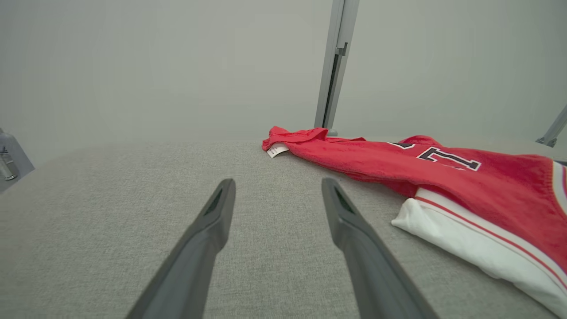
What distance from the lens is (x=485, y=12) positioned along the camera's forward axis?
0.583 metres

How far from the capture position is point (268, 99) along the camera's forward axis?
25.79 inches

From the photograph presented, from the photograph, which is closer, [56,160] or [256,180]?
[256,180]

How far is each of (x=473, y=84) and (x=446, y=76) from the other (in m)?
0.121

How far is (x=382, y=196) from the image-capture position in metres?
0.254

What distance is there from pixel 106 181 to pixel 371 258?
312mm

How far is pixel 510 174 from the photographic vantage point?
9.12 inches

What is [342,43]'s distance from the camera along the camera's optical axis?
598mm

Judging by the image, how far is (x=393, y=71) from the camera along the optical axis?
0.655 meters

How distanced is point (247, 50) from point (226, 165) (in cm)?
41.2

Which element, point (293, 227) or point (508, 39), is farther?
point (508, 39)

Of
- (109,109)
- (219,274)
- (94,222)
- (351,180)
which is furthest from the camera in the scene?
(109,109)

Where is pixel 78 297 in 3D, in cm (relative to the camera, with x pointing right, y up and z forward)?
(-15.0, -9.5, 15.0)

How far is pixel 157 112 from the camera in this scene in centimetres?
63.0

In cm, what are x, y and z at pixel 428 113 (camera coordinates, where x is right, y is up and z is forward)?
(50.9, 19.2, 75.3)

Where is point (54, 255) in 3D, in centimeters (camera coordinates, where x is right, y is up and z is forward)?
(-19.6, -7.5, 17.5)

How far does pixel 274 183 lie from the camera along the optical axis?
26.7cm

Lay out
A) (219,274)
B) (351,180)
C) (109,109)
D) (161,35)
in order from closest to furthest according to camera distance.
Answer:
(219,274), (351,180), (161,35), (109,109)

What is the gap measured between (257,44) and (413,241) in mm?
571

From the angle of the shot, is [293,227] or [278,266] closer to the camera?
[278,266]

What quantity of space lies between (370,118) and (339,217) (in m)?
0.738

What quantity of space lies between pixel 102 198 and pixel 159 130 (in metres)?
0.487

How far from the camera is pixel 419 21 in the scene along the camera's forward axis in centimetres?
58.2
